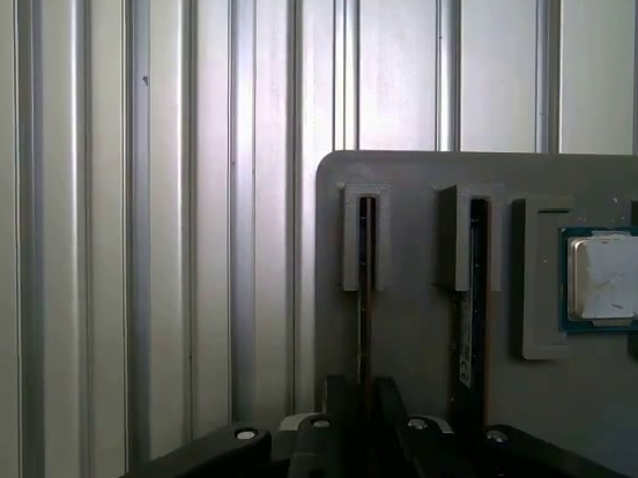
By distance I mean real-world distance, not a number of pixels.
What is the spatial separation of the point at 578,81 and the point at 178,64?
154 millimetres

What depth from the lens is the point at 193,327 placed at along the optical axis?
0.570ft

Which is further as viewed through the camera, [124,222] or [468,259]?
[124,222]

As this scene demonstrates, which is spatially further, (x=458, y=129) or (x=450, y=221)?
(x=458, y=129)

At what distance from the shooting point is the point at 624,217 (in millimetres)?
166

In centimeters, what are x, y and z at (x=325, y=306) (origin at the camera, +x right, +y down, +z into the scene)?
(0.2, 2.5, 16.6)

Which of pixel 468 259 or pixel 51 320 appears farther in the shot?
pixel 51 320

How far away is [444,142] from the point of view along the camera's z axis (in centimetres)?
17.4

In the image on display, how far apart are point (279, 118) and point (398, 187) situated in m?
0.052

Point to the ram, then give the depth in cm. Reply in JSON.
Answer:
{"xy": [364, 301], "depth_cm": 15.0}

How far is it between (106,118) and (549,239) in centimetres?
16.8

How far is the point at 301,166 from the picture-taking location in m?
0.174

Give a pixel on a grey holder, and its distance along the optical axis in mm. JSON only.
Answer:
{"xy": [421, 314], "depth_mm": 165}

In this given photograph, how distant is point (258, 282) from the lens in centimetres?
17.4

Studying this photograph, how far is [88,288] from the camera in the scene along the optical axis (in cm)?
17.3

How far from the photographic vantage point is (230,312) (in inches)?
6.84

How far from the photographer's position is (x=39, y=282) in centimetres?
17.3

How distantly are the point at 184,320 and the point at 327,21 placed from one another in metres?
0.126

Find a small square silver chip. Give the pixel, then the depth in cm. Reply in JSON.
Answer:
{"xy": [610, 278], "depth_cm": 15.6}

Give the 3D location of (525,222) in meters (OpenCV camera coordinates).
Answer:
(0.072, -0.006, 0.158)
